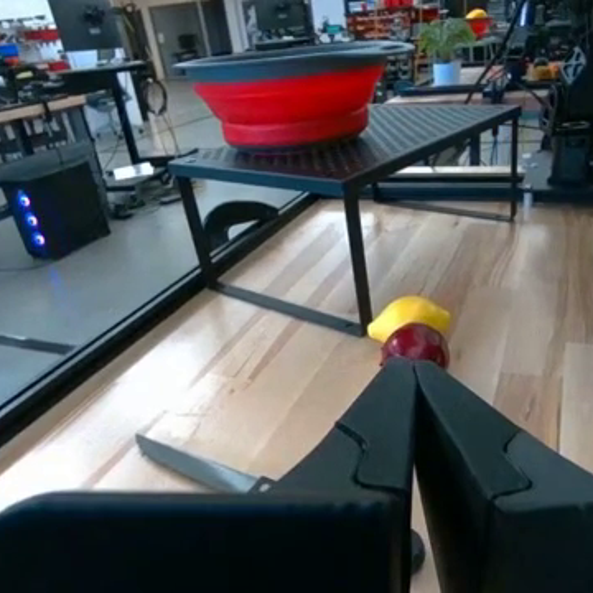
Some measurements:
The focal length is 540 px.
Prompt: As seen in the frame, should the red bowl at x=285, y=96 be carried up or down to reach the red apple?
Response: down

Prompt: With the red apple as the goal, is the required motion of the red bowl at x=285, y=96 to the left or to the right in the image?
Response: right

